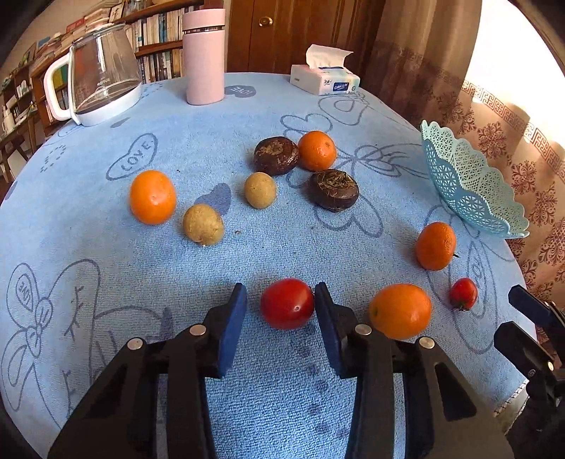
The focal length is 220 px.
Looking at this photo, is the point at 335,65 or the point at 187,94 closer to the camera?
the point at 187,94

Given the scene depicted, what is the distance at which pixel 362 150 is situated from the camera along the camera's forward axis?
9.52 inches

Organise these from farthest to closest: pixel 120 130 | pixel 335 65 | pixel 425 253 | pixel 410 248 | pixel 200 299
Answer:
pixel 335 65 → pixel 120 130 → pixel 410 248 → pixel 425 253 → pixel 200 299

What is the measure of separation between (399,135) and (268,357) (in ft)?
1.19

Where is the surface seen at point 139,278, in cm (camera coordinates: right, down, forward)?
(-9.2, 3.0, 11.9)

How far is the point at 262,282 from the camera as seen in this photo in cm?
13.1

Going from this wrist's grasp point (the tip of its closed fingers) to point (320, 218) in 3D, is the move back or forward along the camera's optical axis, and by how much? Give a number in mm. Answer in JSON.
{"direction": "forward", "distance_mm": 37}

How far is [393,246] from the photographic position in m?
0.16

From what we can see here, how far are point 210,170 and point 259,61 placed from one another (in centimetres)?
119.1

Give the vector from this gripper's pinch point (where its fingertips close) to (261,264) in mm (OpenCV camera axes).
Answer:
(-12, -14, 8)

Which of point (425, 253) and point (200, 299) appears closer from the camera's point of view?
point (200, 299)

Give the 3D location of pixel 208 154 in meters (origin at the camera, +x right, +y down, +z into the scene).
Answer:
(-0.072, -0.080, 0.202)

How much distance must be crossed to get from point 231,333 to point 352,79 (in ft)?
1.60

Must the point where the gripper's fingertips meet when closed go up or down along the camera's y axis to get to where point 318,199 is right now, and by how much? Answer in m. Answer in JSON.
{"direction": "up", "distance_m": 0.061}

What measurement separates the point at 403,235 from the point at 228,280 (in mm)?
148

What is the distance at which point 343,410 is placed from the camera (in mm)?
85

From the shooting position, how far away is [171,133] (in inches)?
8.67

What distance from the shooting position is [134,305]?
0.353 feet

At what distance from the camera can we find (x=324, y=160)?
0.611 feet

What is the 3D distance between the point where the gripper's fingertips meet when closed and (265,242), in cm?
3.6

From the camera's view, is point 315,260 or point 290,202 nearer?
point 315,260

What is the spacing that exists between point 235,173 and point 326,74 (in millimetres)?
305

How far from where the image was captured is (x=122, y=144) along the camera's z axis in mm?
201

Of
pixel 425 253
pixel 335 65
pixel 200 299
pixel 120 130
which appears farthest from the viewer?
pixel 335 65

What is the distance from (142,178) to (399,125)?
0.41 meters

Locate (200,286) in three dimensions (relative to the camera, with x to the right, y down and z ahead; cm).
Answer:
(-4.9, 3.3, 12.4)

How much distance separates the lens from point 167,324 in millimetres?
106
